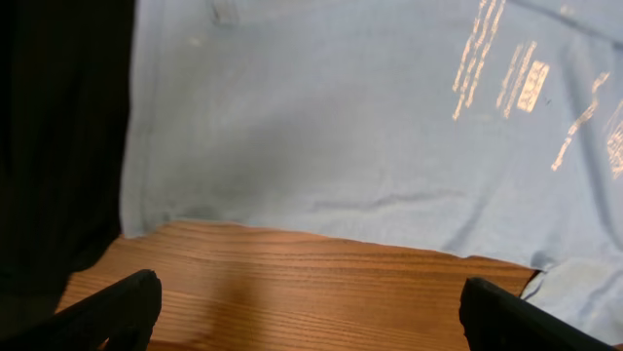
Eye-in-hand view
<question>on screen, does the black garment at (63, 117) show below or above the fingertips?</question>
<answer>Above.</answer>
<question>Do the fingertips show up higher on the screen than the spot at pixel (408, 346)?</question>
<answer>Yes.</answer>
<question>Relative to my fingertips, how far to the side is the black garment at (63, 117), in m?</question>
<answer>Left by 0.179 meters.</answer>
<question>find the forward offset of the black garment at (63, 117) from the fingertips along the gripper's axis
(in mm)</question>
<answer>150 millimeters.</answer>
